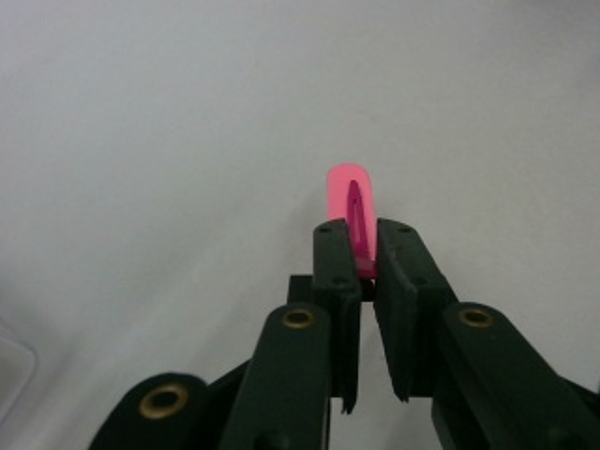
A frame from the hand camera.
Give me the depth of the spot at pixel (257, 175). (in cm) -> 18.1
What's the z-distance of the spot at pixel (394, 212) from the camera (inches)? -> 6.3
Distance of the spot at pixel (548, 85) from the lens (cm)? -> 19.2
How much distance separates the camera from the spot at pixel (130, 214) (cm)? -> 17.7
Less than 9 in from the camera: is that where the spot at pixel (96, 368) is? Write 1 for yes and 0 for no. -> 1
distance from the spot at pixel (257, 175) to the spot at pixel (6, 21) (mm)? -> 243
